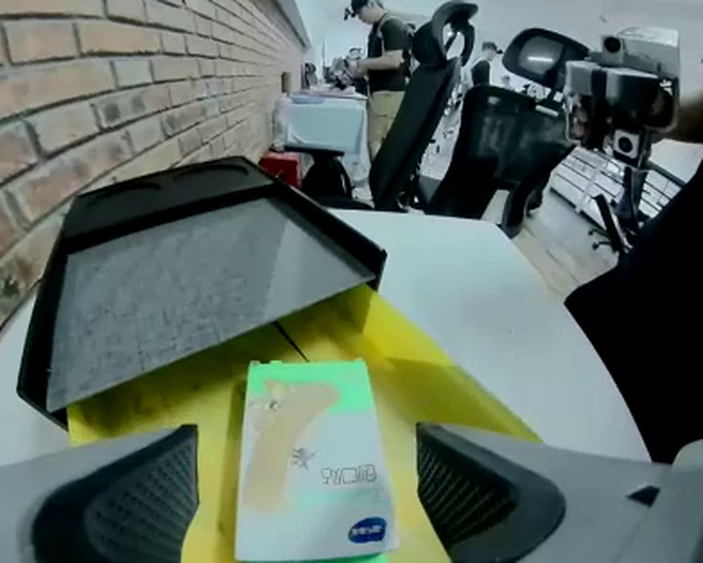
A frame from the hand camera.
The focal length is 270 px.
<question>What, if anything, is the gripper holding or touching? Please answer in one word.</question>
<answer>Nothing</answer>
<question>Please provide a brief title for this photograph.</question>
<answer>Gripper at a workspace table</answer>
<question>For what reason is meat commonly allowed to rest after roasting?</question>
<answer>Resting allows the juices to settle, so that less liquid is lost when the meat is carved.</answer>
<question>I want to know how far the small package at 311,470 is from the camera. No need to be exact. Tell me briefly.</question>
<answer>Approximately 12 centimeters.</answer>
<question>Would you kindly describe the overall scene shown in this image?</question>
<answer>A gripper's two dark, textured pads frame a green and white package above a yellow surface, with a black-edged grey panel beyond it on a white table. A brick wall runs along the left side. Black office chairs and people stand in a bright room in the background.</answer>
